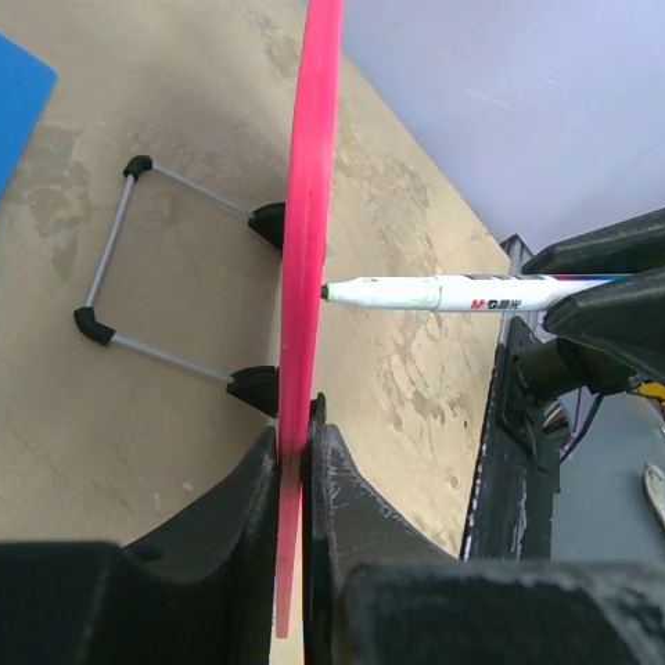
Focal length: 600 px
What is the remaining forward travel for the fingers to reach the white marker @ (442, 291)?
3.1 cm.

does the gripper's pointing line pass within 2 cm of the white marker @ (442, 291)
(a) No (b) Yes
(a)

